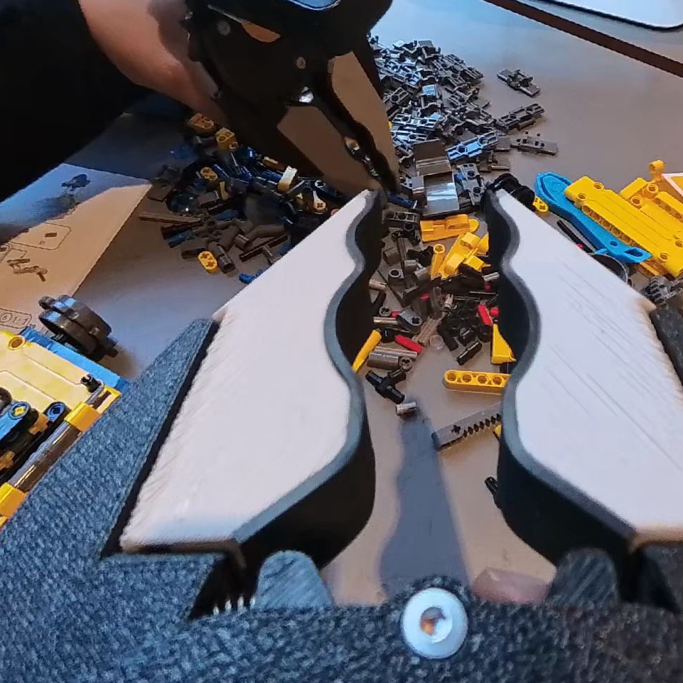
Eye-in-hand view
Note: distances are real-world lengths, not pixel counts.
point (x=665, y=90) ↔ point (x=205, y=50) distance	36 centimeters
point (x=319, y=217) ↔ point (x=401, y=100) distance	12 centimeters
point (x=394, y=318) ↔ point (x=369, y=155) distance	11 centimeters
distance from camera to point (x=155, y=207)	39 centimeters
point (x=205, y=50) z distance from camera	26 centimeters
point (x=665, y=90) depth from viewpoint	41 centimeters
